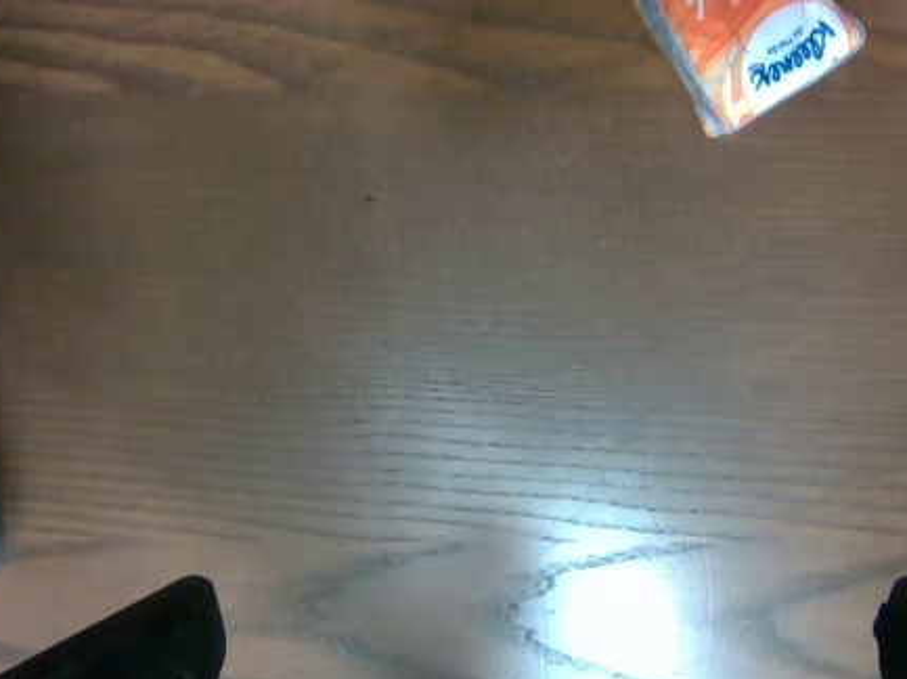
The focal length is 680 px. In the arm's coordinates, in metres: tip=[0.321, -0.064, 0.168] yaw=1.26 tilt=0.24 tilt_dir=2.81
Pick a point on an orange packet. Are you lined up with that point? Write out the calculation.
Orange packet: pixel (753, 55)
Going straight down, the gripper lands at: (538, 367)
Error right in the image ≈ 0.066 m
Error up in the image ≈ 0.106 m
Image right, in the arm's axes = (cos(yaw), sin(yaw)) = (cos(1.26), sin(1.26)) = (0.306, 0.952)
Image up, in the arm's axes = (-sin(yaw), cos(yaw)) = (-0.952, 0.306)
Move = error right × image right + error up × image up = 0.066 × (0.306, 0.952) + 0.106 × (-0.952, 0.306) = (-0.081, 0.095) m
Goal = tip + move = (0.321, -0.064) + (-0.081, 0.095) = (0.240, 0.031) m
Length of the move = √((-0.081)² + 0.095²) = 0.125 m
Lined up (within 0.02 m)? 0.125 ≥ 0.02, so no
